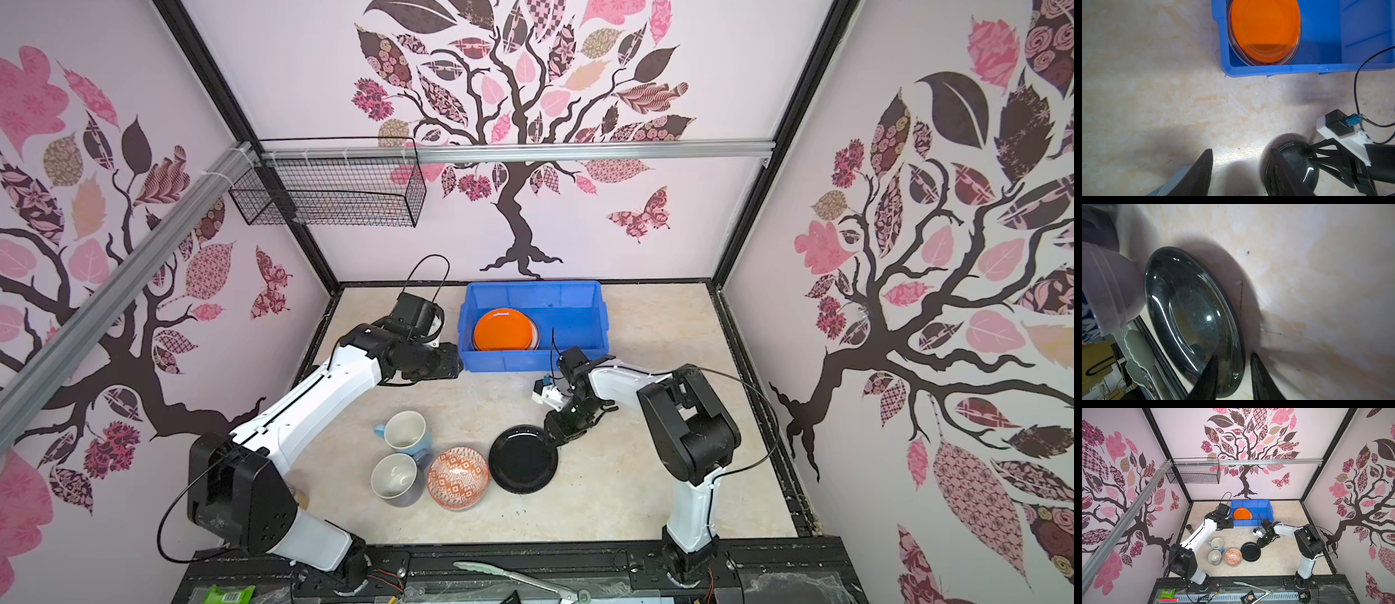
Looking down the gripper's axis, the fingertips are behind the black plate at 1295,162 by 117 millimetres.
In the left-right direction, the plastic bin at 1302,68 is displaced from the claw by 104 millimetres right.
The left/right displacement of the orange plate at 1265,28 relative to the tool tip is 59 millimetres right.
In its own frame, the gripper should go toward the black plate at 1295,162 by 147 millimetres right and 189 millimetres down.
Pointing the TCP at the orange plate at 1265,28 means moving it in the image up.
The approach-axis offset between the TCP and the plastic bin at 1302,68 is 114 millimetres.
